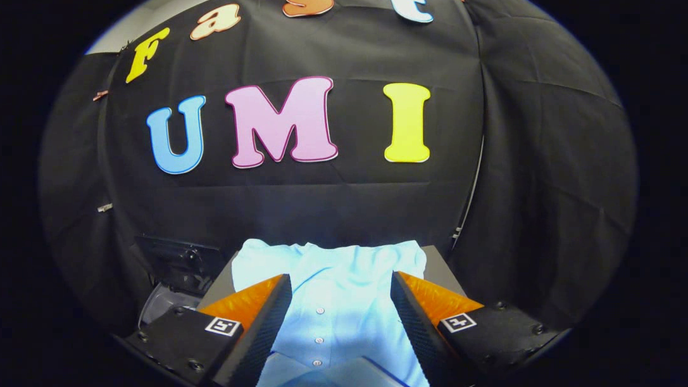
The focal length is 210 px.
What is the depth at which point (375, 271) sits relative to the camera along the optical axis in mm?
279

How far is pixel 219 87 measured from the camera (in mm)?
522

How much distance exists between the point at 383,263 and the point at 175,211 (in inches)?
34.19

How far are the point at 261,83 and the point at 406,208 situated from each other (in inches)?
27.15

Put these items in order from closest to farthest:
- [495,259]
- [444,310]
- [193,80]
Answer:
[444,310], [193,80], [495,259]

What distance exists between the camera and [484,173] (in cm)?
63.3

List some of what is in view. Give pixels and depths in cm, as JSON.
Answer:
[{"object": "dark bracket-like fitting", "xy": [181, 257], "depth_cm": 36.0}, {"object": "pale blue buttoned shirt", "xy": [336, 295], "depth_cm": 23.8}]

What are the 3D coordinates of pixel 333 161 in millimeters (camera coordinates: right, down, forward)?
(-33, -113, 638)

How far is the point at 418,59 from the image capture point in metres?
0.511

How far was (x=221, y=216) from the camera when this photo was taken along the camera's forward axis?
689 mm

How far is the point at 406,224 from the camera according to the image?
2.416 ft

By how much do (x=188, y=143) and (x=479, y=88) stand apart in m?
1.092

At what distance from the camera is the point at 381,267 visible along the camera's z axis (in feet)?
0.937

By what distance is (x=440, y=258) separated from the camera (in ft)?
1.025

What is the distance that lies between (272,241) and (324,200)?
27.9 centimetres

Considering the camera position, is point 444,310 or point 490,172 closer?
point 444,310

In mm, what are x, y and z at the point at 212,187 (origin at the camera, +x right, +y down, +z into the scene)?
(-476, -24, 647)

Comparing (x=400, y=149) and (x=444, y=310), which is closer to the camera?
(x=444, y=310)
